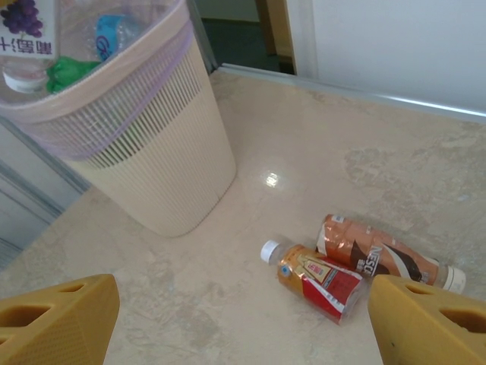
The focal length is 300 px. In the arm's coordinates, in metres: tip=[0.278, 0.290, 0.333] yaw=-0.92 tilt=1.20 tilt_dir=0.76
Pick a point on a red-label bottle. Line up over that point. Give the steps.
Red-label bottle: at (319, 277)
Spot straight below the gripper: below the image
Offset right in the image: about 0.020 m
Offset up in the image: about 0.108 m
Image right, in the arm's axes = (cos(yaw), sin(yaw)) = (cos(-0.92), sin(-0.92)) = (0.606, -0.796)
Image up, in the arm's axes = (-sin(yaw), cos(yaw)) = (0.796, 0.606)
Move = offset right * image right + offset up * image up = 0.020 * (0.606, -0.796) + 0.108 * (0.796, 0.606) = (0.098, 0.050) m
Goal = tip + move = (0.278, 0.290) + (0.098, 0.050) = (0.376, 0.340) m
Distance to move = sqrt(0.098^2 + 0.050^2) = 0.110 m
Lined up before the move (within 0.02 m)? 0.110 >= 0.02, so no
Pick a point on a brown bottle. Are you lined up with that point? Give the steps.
Brown bottle: at (376, 258)
Spot straight below the gripper: below the image
Offset right in the image: about 0.089 m
Offset up in the image: about 0.127 m
Image right, in the arm's axes = (cos(yaw), sin(yaw)) = (cos(-0.92), sin(-0.92)) = (0.606, -0.796)
Image up, in the arm's axes = (-sin(yaw), cos(yaw)) = (0.796, 0.606)
Move = offset right * image right + offset up * image up = 0.089 * (0.606, -0.796) + 0.127 * (0.796, 0.606) = (0.155, 0.006) m
Goal = tip + move = (0.278, 0.290) + (0.155, 0.006) = (0.433, 0.296) m
Distance to move = sqrt(0.155^2 + 0.006^2) = 0.155 m
Lined up (within 0.02 m)? 0.155 >= 0.02, so no
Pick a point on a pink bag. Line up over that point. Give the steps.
Pink bag: at (121, 75)
Spot straight below the gripper: below the image
Offset right in the image: about -0.133 m
Offset up in the image: about 0.233 m
Image right, in the arm's axes = (cos(yaw), sin(yaw)) = (cos(-0.92), sin(-0.92)) = (0.606, -0.796)
Image up, in the arm's axes = (-sin(yaw), cos(yaw)) = (0.796, 0.606)
Move = offset right * image right + offset up * image up = -0.133 * (0.606, -0.796) + 0.233 * (0.796, 0.606) = (0.105, 0.247) m
Goal = tip + move = (0.278, 0.290) + (0.105, 0.247) = (0.383, 0.537) m
Distance to move = sqrt(0.105^2 + 0.247^2) = 0.268 m
Lined up before the move (within 0.02 m)? 0.268 >= 0.02, so no
